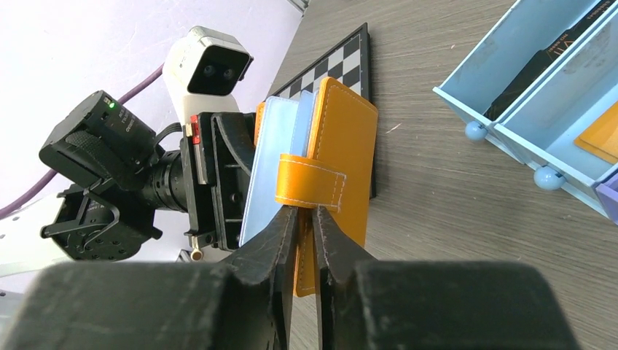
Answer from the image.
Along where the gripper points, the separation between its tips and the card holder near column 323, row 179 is 0.01 m.
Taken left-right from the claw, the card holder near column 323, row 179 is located 0.01 m to the right.
